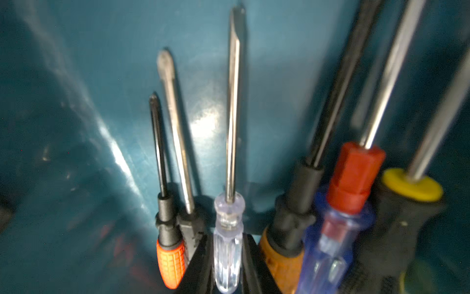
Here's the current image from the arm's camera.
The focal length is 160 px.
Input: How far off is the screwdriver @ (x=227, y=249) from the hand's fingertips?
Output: ~4 mm.
